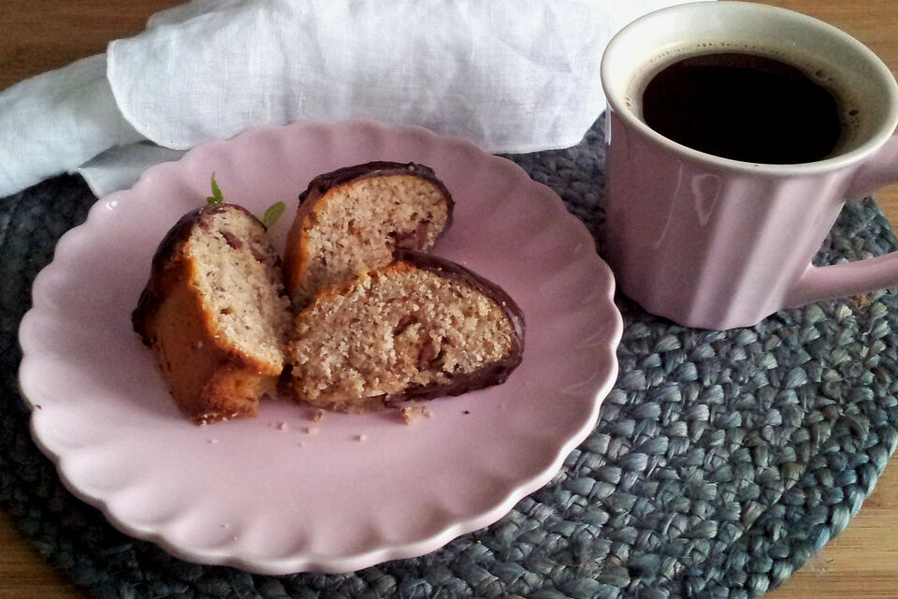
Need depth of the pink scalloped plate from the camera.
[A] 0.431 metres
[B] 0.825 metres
[A]
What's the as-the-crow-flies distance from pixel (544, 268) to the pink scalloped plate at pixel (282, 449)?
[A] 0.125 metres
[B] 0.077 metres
[A]
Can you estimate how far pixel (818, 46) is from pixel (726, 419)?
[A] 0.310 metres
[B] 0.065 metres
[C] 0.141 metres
[C]
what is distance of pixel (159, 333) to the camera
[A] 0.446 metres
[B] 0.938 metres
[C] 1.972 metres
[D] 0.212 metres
[A]
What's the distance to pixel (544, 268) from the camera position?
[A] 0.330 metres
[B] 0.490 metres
[B]
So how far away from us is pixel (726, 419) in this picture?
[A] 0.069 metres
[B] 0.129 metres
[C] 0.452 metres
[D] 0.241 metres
[C]
